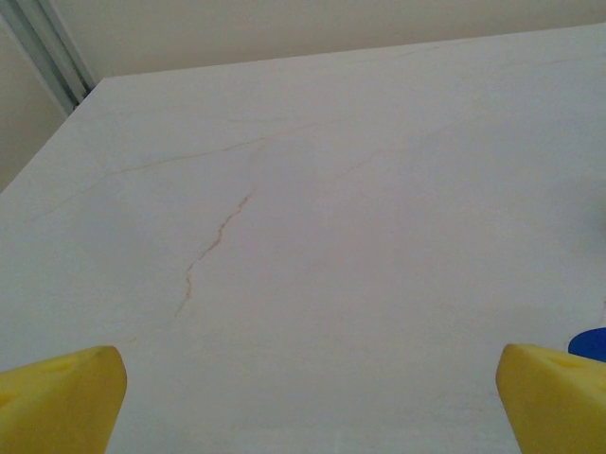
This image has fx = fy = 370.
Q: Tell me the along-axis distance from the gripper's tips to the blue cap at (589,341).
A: 42 millimetres
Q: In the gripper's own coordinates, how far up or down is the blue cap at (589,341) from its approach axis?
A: down 31 millimetres
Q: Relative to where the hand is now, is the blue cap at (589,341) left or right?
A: right
